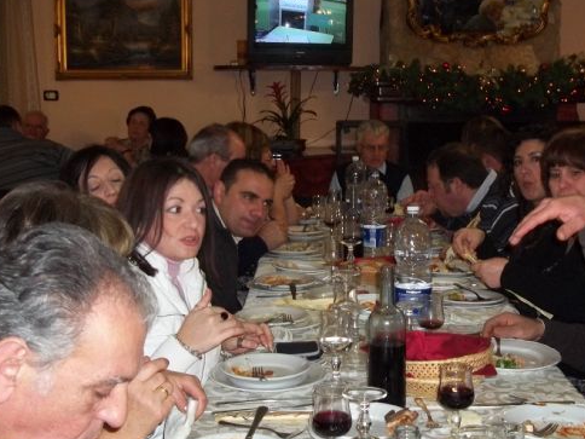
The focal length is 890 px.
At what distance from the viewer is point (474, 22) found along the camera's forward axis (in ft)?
29.9

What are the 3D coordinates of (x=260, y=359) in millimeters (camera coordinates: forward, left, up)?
(2382, 85, -373)

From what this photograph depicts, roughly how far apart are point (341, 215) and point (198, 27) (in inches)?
212

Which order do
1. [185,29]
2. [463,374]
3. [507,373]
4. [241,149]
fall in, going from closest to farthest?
[463,374]
[507,373]
[241,149]
[185,29]

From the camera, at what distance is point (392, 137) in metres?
9.00

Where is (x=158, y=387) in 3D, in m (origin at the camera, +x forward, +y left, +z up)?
(1.82, 0.27, -0.34)

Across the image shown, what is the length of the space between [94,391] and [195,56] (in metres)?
8.52

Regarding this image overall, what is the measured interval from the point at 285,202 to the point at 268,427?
3.49 m

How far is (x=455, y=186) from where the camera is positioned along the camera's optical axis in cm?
490

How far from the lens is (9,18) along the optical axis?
28.7 ft

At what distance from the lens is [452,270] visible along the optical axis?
3874mm

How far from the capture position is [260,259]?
167 inches

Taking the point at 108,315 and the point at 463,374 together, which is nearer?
the point at 108,315

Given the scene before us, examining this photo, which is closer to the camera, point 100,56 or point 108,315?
point 108,315

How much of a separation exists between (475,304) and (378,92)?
233 inches

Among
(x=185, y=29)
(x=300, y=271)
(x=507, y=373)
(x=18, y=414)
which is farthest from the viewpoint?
(x=185, y=29)

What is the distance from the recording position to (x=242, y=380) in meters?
2.18

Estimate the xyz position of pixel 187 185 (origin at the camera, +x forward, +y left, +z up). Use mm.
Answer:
(2649, 309, 100)

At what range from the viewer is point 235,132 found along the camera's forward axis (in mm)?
4848

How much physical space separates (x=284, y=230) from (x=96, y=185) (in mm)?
1659

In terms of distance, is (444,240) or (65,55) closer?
(444,240)

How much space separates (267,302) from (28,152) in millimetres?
3420

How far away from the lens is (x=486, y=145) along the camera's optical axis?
17.5ft
